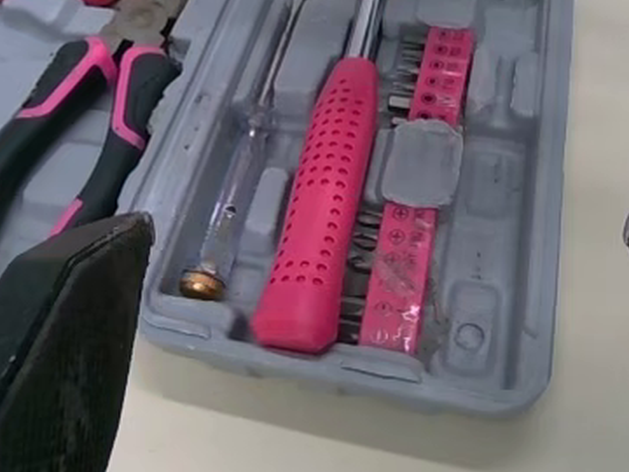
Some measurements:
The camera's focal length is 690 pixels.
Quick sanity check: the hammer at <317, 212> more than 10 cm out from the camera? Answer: Yes
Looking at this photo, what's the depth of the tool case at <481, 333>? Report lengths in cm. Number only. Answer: 19.3
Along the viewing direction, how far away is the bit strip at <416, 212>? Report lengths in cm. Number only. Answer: 20.4
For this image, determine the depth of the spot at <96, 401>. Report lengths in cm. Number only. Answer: 8.1
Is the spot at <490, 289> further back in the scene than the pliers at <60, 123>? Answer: No
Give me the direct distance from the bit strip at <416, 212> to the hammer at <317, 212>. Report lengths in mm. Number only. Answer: 30
